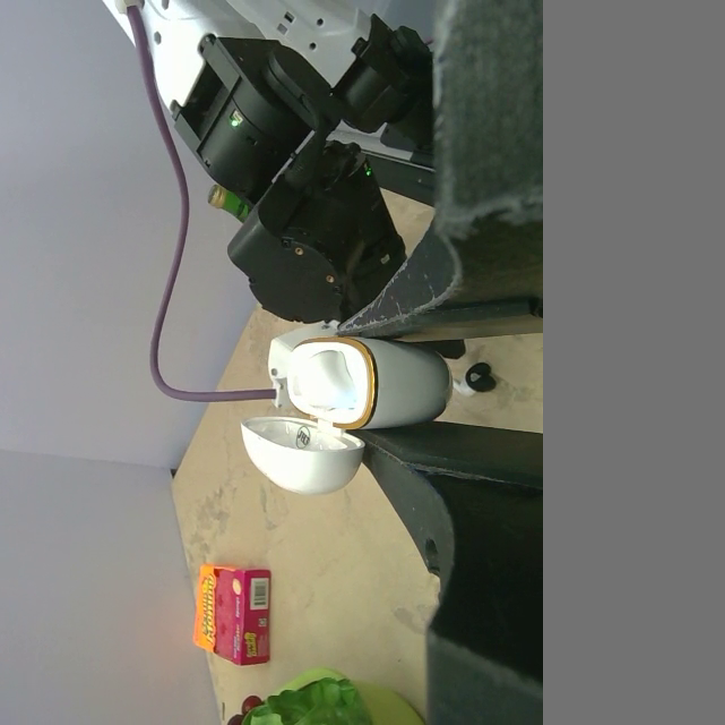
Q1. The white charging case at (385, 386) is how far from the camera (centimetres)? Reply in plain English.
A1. Maybe 9.9 centimetres.

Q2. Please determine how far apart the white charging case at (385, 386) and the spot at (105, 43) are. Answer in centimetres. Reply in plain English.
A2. ~68.3 centimetres

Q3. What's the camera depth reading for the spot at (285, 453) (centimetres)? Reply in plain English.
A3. It's roughly 10.2 centimetres from the lens.

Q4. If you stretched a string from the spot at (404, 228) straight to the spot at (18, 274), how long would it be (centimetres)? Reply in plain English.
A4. 58.0 centimetres

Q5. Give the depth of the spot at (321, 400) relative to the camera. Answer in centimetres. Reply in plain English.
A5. 10.6 centimetres.

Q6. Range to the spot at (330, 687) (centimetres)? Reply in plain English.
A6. It's about 32.4 centimetres away.

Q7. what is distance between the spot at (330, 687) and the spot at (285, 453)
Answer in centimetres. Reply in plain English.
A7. Roughly 31.7 centimetres in a straight line.

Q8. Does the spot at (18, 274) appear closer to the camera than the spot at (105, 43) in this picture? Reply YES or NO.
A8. NO

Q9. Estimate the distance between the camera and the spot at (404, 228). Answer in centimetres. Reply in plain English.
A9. Estimated at 51.6 centimetres.

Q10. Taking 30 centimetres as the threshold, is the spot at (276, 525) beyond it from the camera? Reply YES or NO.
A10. YES

